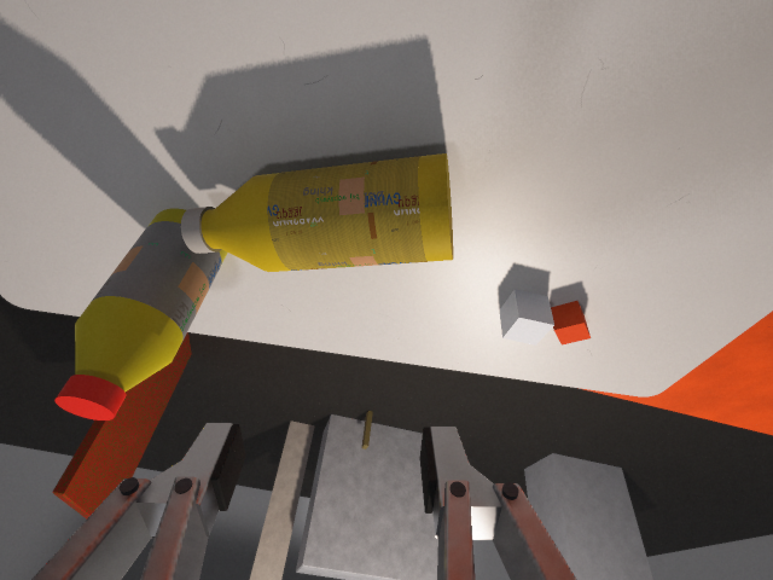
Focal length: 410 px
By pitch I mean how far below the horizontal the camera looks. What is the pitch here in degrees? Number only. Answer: 41
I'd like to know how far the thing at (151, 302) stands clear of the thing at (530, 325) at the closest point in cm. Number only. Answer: 23.2
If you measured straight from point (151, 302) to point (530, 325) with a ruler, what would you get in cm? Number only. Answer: 26.6
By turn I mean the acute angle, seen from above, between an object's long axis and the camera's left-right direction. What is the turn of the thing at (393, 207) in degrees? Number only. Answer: 10
